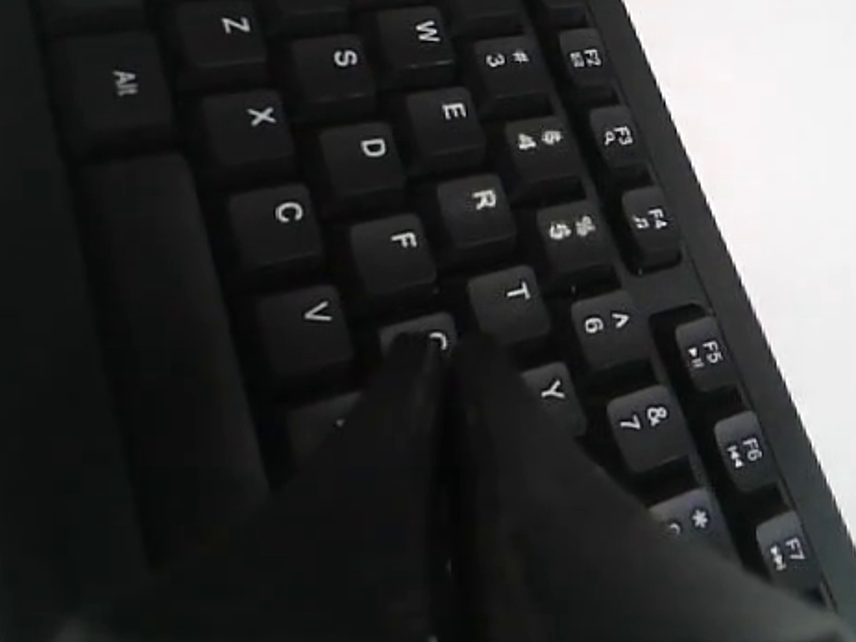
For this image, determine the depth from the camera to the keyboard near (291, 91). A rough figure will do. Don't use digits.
seventeen centimetres
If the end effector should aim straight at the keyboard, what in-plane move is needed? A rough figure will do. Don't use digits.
three centimetres left, three centimetres up
